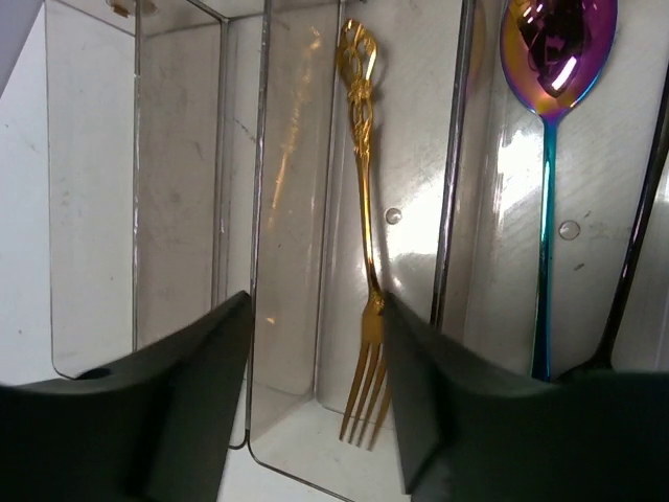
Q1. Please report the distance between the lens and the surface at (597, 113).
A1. 16.3 centimetres.

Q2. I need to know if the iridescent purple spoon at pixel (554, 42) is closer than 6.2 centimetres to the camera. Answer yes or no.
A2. No.

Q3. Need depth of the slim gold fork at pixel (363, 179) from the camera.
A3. 20.7 centimetres.

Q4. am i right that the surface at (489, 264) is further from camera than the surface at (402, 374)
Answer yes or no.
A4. Yes.

